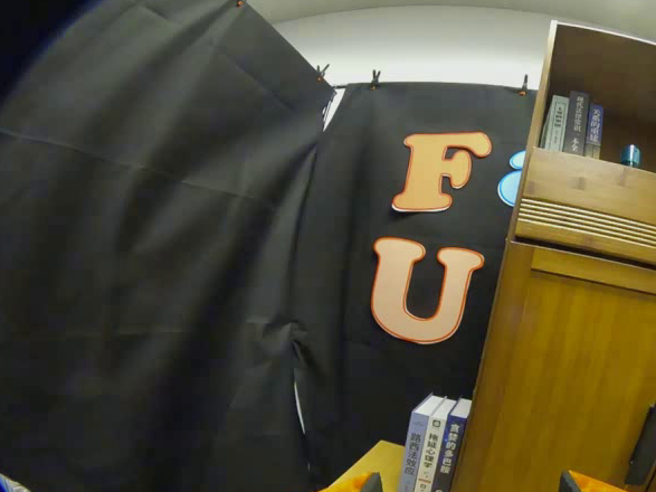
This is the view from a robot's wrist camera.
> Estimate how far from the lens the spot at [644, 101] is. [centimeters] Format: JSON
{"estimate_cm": 56.1}
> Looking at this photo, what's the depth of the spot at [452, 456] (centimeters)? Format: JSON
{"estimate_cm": 53.3}
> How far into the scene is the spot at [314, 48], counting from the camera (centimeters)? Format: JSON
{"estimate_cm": 139.3}
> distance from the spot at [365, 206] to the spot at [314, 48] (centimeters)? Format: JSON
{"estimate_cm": 93.1}
